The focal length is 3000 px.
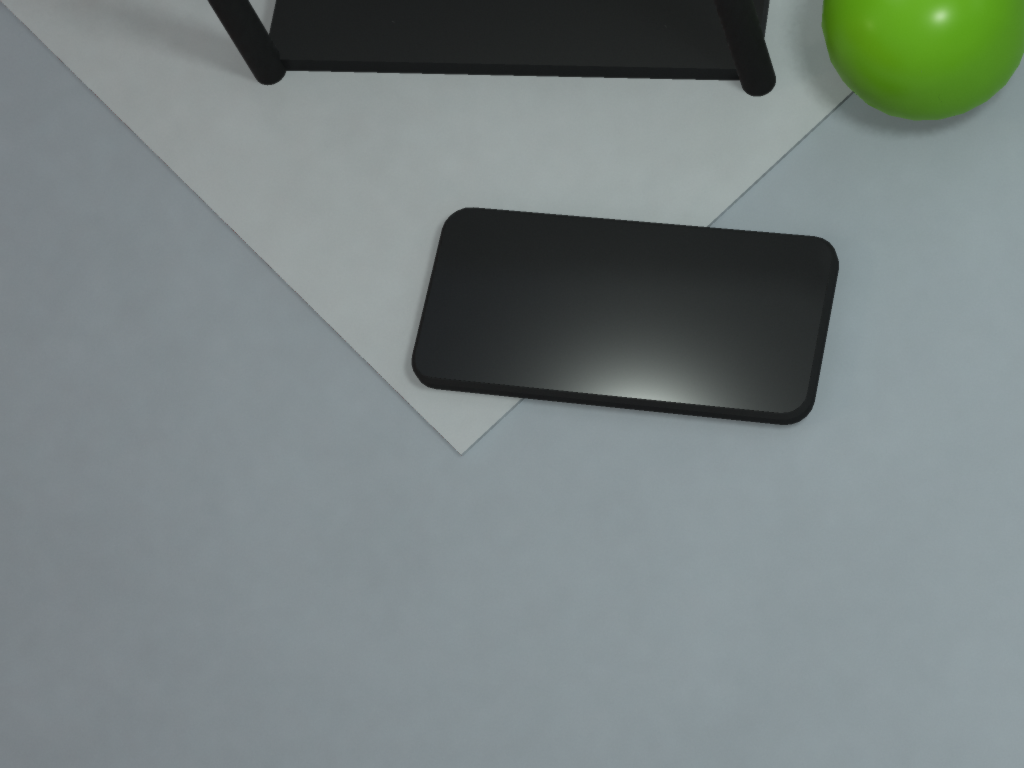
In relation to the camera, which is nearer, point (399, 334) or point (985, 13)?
point (985, 13)

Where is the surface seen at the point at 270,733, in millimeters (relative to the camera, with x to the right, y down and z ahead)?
(-89, 129, 1108)

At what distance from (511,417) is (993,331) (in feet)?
0.60

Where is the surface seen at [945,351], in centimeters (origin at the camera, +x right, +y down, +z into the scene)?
(16.0, -1.2, 110.8)

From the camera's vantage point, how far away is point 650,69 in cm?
117.5

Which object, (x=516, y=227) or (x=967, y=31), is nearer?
(x=967, y=31)

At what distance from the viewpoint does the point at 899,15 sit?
1.09m

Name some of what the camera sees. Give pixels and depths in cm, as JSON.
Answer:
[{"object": "phone", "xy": [627, 314], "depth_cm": 113.3}]

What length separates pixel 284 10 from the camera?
1.22 metres

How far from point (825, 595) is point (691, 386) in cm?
9.5

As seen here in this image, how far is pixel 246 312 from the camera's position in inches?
46.60

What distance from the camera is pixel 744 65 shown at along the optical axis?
1.15m

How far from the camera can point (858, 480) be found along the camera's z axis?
109.6 cm

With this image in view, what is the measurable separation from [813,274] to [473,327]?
0.13 meters

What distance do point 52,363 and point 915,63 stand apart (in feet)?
1.19

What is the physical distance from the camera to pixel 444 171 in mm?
1187

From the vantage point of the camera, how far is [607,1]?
1190mm
